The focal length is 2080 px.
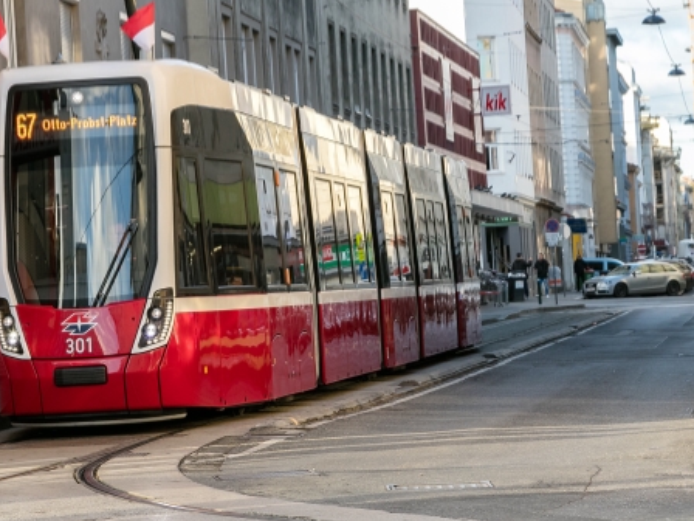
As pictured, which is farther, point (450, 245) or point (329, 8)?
point (329, 8)

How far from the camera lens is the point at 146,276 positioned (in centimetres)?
1829

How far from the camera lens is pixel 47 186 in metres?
18.5

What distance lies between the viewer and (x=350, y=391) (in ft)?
81.3

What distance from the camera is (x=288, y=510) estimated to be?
1246cm

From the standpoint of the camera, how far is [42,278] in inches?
723

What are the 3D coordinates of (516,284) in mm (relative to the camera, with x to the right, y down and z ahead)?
(6220, 877, 76941)

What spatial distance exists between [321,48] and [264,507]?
4169 cm

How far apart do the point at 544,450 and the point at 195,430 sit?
4465mm

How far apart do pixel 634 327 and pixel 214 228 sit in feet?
82.9

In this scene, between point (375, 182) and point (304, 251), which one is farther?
point (375, 182)

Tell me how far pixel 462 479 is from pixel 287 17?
120 feet

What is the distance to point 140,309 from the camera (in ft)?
59.9

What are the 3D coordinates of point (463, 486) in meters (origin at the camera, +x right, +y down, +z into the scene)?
(0.76, 1.47, 13.65)

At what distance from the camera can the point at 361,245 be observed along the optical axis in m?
25.9

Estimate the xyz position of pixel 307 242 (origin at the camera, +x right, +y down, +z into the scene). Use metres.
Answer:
(-0.43, -0.19, 22.62)

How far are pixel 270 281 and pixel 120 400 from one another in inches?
112

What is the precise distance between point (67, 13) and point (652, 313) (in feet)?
85.0

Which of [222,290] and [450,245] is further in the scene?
[450,245]

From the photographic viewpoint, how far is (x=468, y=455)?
1582 cm

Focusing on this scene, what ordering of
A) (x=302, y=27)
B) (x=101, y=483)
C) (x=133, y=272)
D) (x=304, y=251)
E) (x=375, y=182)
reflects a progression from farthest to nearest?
(x=302, y=27)
(x=375, y=182)
(x=304, y=251)
(x=133, y=272)
(x=101, y=483)

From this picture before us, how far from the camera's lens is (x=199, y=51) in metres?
40.5

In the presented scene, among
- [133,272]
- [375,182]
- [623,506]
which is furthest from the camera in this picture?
[375,182]
